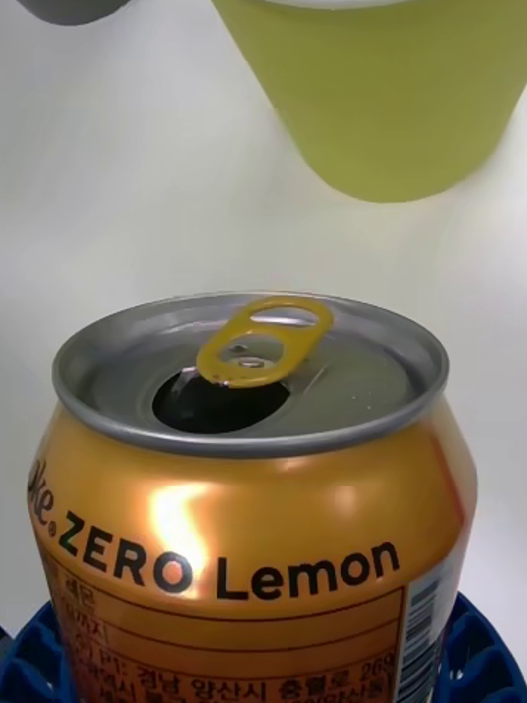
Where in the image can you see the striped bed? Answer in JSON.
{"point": null}
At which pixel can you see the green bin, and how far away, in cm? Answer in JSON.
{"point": [397, 67], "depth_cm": 24.3}
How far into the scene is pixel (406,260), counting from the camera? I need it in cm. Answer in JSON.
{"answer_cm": 42.0}
